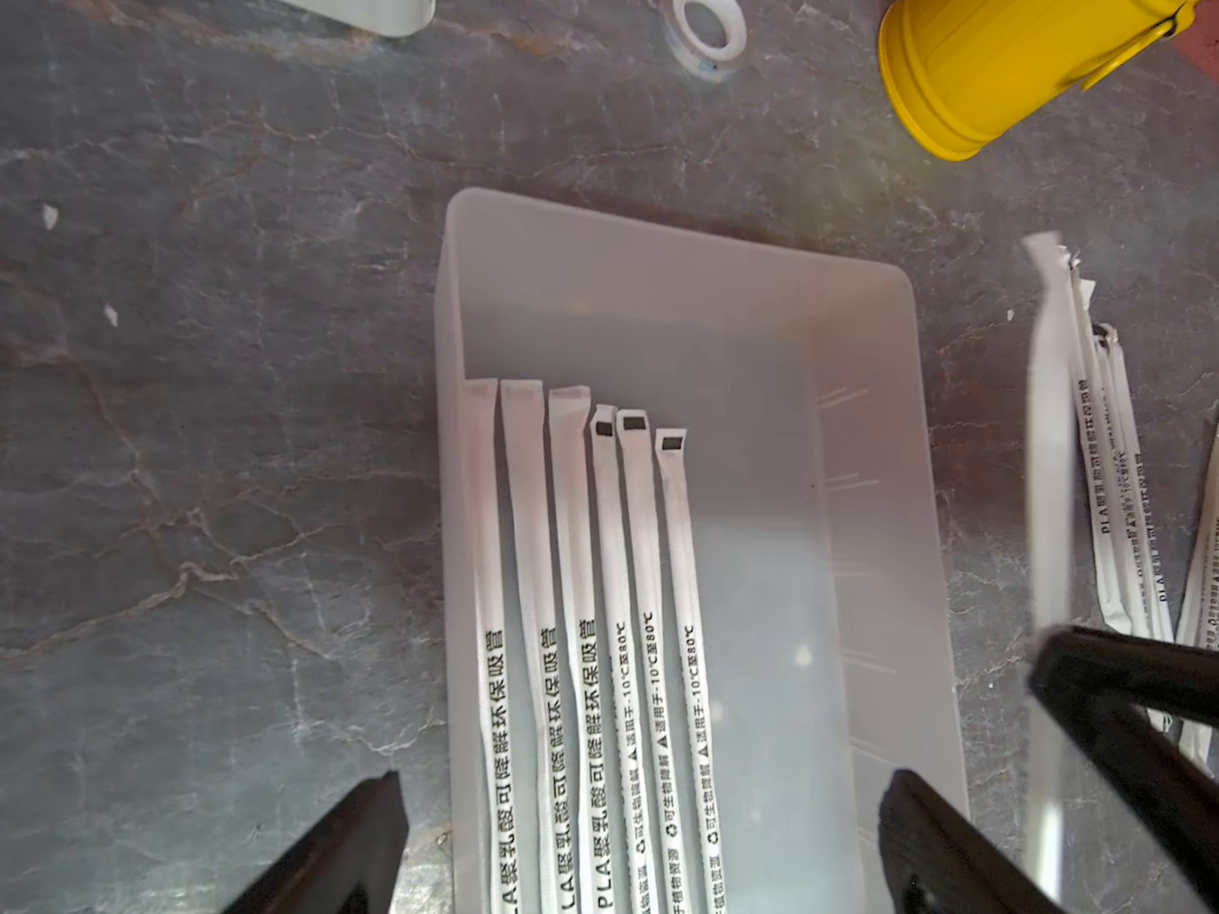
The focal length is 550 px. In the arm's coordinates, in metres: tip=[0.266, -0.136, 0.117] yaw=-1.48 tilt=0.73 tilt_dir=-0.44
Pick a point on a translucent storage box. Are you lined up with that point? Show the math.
Translucent storage box: at (761, 343)
Going straight down, the gripper lands at: (512, 690)
Error right in the picture: about 0.108 m
Error up in the picture: about 0.133 m
Picture right, in the arm's axes = (cos(yaw), sin(yaw)) = (cos(-1.48), sin(-1.48)) = (0.091, -0.996)
Picture up, in the arm's axes = (-sin(yaw), cos(yaw)) = (0.996, 0.091)
Move = error right * picture right + error up * picture up = 0.108 * (0.091, -0.996) + 0.133 * (0.996, 0.091) = (0.142, -0.095) m
Goal = tip + move = (0.266, -0.136) + (0.142, -0.095) = (0.408, -0.231) m
Length of the move = sqrt(0.142^2 + (-0.095)^2) = 0.171 m
Lined up (within 0.02 m)? 0.171 >= 0.02, so no
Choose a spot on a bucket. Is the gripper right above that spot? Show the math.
Bucket: at (974, 59)
Going straight down, the gripper lands at: (512, 690)
Error right in the picture: about 0.213 m
Error up in the picture: about 0.273 m
Picture right, in the arm's axes = (cos(yaw), sin(yaw)) = (cos(-1.48), sin(-1.48)) = (0.091, -0.996)
Picture up, in the arm's axes = (-sin(yaw), cos(yaw)) = (0.996, 0.091)
Move = error right * picture right + error up * picture up = 0.213 * (0.091, -0.996) + 0.273 * (0.996, 0.091) = (0.291, -0.187) m
Goal = tip + move = (0.266, -0.136) + (0.291, -0.187) = (0.557, -0.323) m
Length of the move = sqrt(0.291^2 + (-0.187)^2) = 0.346 m
Lined up (within 0.02 m)? 0.346 >= 0.02, so no
